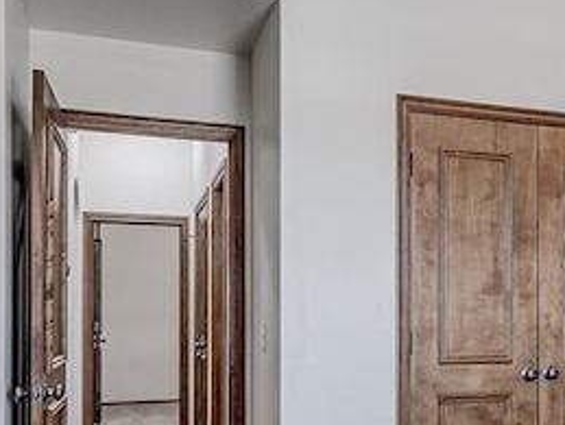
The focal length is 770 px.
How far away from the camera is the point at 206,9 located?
3225 millimetres

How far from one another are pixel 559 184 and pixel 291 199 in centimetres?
120

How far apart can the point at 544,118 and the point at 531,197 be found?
35cm

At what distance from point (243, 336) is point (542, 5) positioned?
2.01 m

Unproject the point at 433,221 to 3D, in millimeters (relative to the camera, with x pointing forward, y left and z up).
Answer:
(3125, -626, -37)

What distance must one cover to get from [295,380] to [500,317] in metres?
0.92

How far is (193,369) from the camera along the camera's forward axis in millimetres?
6384

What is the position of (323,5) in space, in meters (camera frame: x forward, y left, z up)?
(3.10, -0.18, 0.81)

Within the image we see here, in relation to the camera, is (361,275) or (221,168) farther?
(221,168)

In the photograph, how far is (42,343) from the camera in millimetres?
2757

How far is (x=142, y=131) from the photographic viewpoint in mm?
3576

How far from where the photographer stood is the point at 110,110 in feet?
11.5

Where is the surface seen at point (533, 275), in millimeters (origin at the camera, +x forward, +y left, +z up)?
(3190, -1083, -272)

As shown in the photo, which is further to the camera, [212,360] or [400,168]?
[212,360]

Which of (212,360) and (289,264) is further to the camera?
(212,360)

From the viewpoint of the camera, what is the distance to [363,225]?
3.05 meters

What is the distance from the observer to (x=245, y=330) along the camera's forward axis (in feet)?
11.7

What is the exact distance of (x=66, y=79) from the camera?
139 inches

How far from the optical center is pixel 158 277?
9.44 metres

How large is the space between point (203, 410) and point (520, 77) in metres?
3.73

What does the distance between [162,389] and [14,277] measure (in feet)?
21.8
